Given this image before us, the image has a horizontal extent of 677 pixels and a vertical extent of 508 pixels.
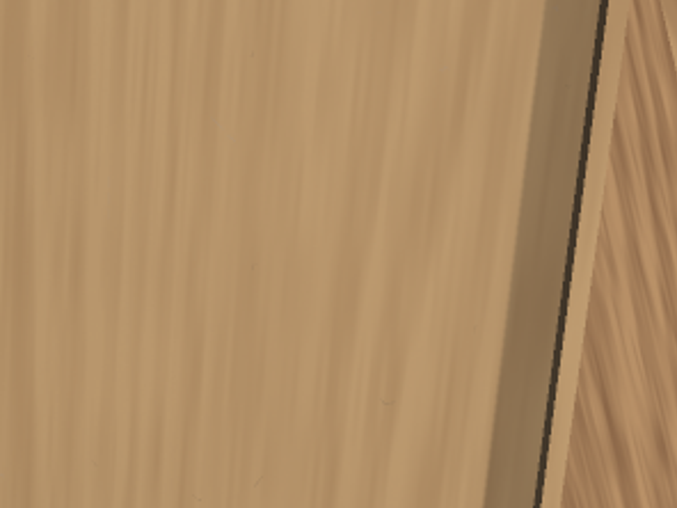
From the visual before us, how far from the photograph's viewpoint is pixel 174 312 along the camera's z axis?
0.636 feet

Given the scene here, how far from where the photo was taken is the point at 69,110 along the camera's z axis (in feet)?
0.629

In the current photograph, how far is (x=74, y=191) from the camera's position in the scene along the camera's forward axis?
19.4 centimetres

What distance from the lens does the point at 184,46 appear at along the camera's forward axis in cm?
18.8

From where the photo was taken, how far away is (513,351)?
187 millimetres

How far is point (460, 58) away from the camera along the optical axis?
182 mm

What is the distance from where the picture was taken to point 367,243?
0.188 metres

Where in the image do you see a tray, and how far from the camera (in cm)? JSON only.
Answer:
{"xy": [156, 220], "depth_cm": 19.2}
